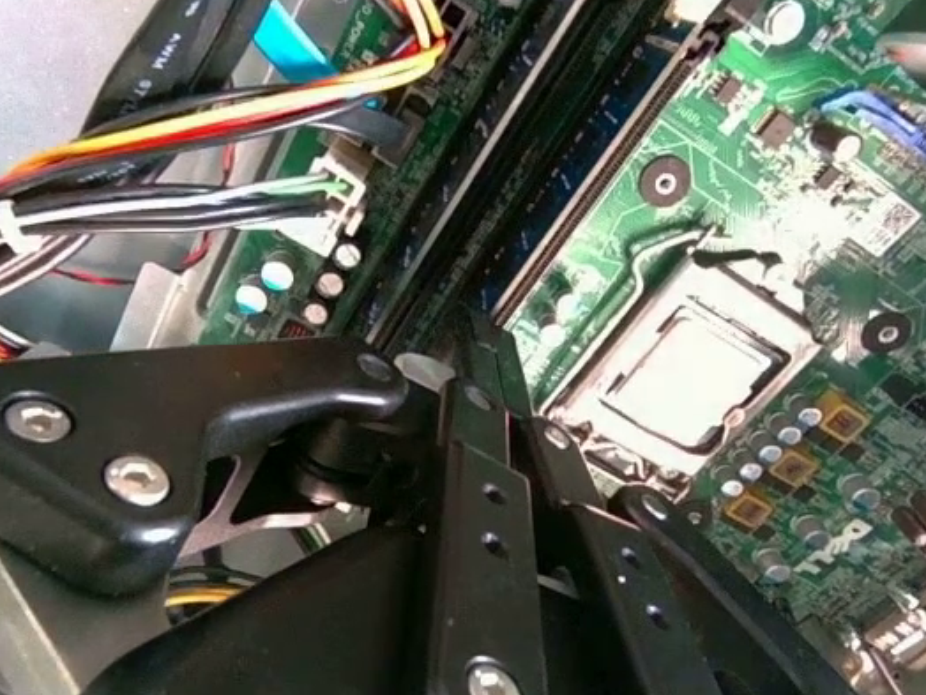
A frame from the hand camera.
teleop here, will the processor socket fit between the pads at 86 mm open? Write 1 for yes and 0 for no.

1

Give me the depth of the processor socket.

188 mm

